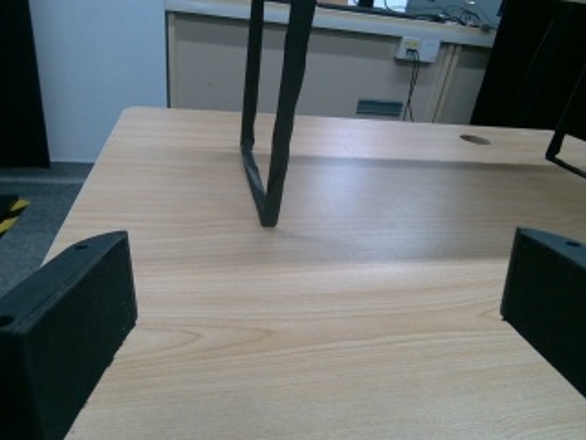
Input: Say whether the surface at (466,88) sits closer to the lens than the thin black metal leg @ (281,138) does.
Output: no
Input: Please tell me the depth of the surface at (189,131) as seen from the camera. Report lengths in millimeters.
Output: approx. 543mm
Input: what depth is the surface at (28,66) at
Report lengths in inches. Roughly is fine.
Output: approx. 53in
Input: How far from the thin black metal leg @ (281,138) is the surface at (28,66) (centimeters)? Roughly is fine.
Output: approx. 147cm
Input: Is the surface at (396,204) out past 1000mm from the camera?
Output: no
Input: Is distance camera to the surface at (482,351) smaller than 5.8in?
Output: no
